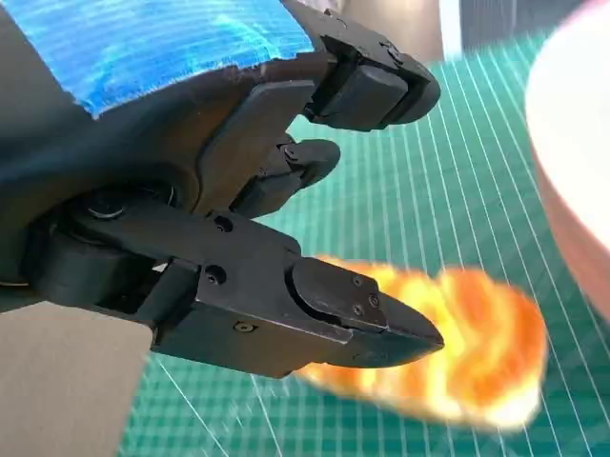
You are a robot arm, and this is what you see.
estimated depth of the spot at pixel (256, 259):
3.0 inches
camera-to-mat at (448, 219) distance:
8.7 inches
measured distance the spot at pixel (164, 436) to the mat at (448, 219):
7.9 inches
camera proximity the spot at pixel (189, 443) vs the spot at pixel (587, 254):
The spot at pixel (587, 254)
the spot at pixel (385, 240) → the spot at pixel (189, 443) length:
6.1 inches
